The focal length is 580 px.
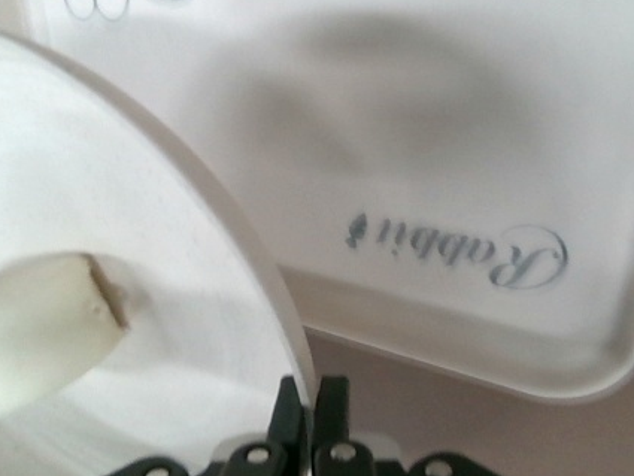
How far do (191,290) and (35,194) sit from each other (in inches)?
2.73

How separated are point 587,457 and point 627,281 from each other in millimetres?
83

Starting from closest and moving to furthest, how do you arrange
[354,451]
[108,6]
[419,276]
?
[354,451] → [419,276] → [108,6]

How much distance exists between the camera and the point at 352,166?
0.229 metres

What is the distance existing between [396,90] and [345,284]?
0.089m

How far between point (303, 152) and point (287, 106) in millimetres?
20

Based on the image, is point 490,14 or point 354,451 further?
point 490,14

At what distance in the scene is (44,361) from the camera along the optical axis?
0.213 m

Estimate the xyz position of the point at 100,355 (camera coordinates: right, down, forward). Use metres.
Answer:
(-0.080, 0.044, 0.224)

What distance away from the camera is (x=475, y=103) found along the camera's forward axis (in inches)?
7.66

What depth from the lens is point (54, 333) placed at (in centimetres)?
21.4

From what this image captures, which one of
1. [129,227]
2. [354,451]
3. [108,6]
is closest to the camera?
[354,451]

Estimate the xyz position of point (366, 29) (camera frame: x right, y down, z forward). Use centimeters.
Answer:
(1.8, -7.6, 20.4)

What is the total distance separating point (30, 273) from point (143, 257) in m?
0.045

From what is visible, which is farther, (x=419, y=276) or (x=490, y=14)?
(x=419, y=276)

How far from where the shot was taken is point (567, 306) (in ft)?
0.674

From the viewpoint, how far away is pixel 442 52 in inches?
7.62

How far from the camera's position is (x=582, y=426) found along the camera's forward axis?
225mm

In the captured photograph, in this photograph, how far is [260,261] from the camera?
158 millimetres

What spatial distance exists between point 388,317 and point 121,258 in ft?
0.358

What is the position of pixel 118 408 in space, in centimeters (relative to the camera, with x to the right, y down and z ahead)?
(-8.2, 7.0, 24.9)

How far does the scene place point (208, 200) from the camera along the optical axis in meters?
0.151

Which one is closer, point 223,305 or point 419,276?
point 223,305
